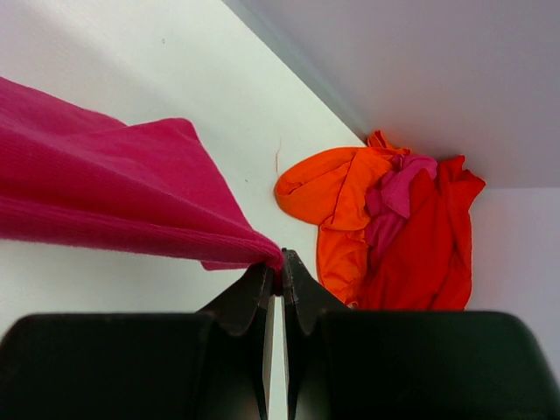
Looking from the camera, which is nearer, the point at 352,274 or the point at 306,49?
the point at 306,49

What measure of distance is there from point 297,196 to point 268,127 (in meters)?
0.098

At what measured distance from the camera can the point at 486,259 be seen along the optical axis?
20.20 inches

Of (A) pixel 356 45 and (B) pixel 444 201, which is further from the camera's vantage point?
(B) pixel 444 201

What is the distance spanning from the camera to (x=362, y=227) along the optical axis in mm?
512

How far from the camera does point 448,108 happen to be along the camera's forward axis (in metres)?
0.448

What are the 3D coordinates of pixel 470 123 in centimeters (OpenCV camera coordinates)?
(25.8, -11.3, 45.7)

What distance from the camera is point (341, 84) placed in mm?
499

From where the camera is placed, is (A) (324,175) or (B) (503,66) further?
(A) (324,175)

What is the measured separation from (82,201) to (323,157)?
1.347 ft

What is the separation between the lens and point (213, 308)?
8.4cm

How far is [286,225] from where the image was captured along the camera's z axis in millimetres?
464

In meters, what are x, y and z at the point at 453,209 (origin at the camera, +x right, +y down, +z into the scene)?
(0.248, 0.001, 0.480)

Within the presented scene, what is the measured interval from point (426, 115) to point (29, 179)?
486 mm

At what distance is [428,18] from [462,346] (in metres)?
0.406

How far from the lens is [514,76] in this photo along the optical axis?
0.366 meters

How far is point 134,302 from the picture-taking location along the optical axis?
1.157 ft

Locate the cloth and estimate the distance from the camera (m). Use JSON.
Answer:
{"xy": [114, 192], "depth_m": 0.114}
